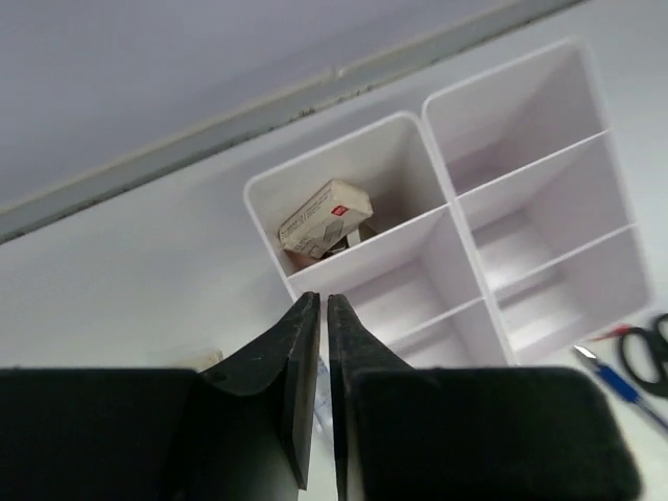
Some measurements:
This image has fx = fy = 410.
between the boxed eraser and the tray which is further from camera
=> My answer is the boxed eraser.
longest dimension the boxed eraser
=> I'd put the boxed eraser at 5.9 cm.
